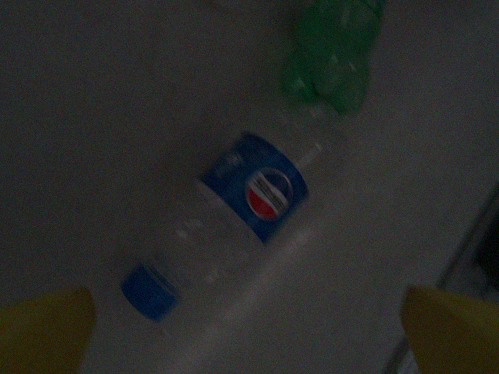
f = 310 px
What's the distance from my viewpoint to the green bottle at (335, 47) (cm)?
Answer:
19.6
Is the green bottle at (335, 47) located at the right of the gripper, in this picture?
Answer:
yes
